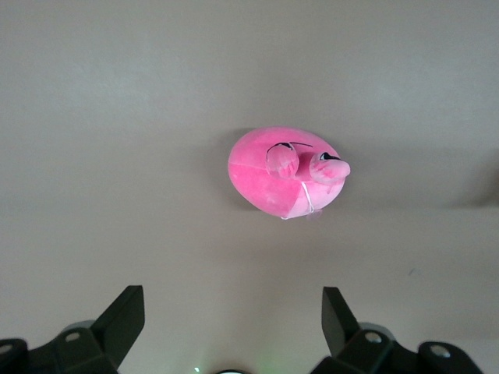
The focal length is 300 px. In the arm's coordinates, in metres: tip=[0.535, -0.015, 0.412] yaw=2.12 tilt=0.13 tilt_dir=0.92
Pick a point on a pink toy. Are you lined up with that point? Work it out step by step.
Pink toy: pixel (284, 169)
Going straight down, the gripper lands at: (235, 185)
Offset right in the image ≈ 0.064 m
Offset up in the image ≈ 0.040 m
Image right, in the arm's axes = (cos(yaw), sin(yaw)) = (cos(2.12), sin(2.12)) = (-0.522, 0.853)
Image up, in the arm's axes = (-sin(yaw), cos(yaw)) = (-0.853, -0.522)
Move = offset right · image right + offset up · image up = 0.064 · (-0.522, 0.853) + 0.040 · (-0.853, -0.522) = (-0.068, 0.034) m
Target = tip + move = (0.535, -0.015) + (-0.068, 0.034) = (0.467, 0.019) m
Length of the move = √((-0.068)² + 0.034²) = 0.076 m
Lined up (within 0.02 m)? 0.076 ≥ 0.02, so no
